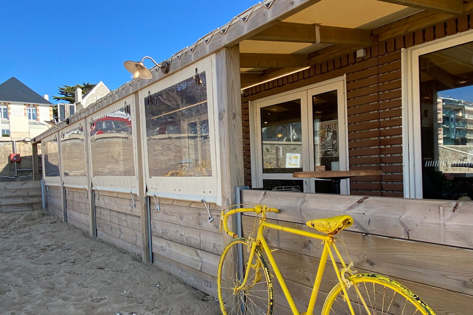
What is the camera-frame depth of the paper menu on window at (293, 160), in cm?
459.0
